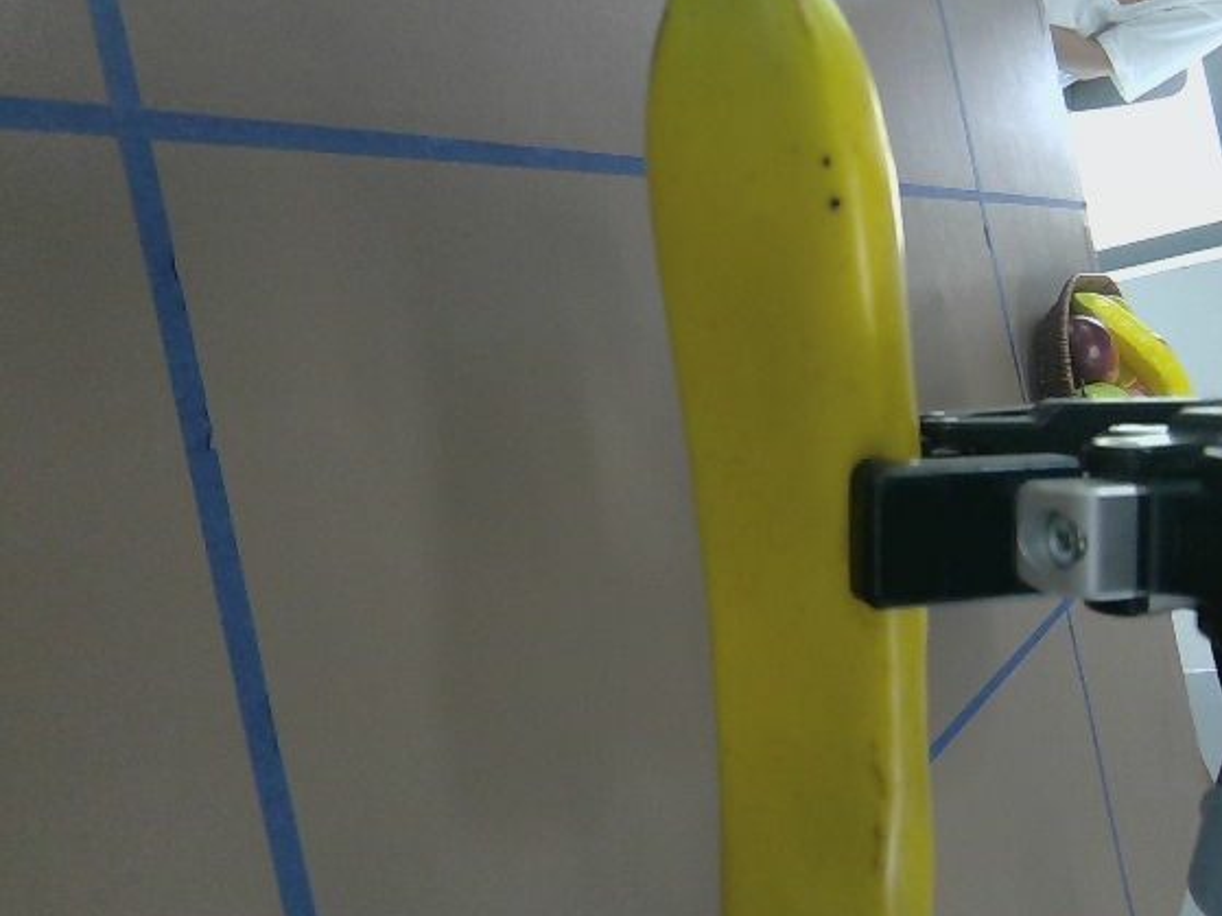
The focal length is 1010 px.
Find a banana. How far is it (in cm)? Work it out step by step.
Position in the image: (770, 169)
Edges: (688, 430), (914, 410)
Apparent size = sqrt((914 - 688)^2 + (430 - 410)^2) = 227 px
Actual size: about 3.5 cm
Depth = focal length * actual size / apparent size = 1010 * 3.5 / 227 = 15.6 cm
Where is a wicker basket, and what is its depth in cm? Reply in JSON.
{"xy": [1052, 333], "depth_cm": 100.2}
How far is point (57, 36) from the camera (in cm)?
30.4
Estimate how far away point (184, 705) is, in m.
0.30
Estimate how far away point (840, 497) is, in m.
0.15
